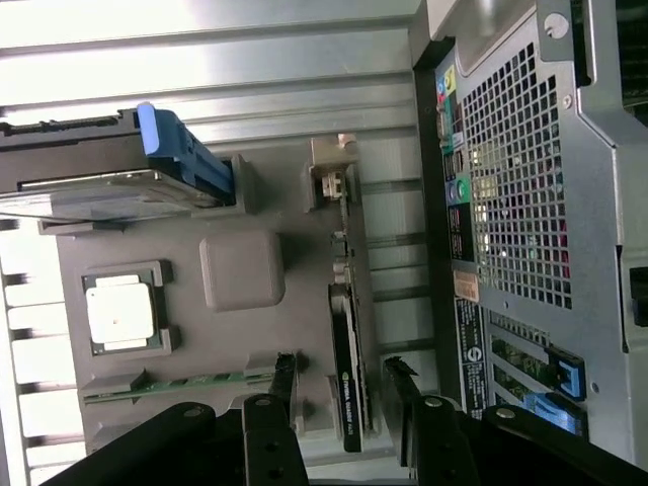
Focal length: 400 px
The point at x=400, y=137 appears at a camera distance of 0.295 m.
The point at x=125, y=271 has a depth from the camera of 0.270 m.
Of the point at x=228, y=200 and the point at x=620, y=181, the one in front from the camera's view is the point at x=620, y=181.
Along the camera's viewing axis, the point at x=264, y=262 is 0.146 m out.
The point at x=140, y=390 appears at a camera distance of 0.264 m.
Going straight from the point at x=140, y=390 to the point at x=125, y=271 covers 0.080 m.
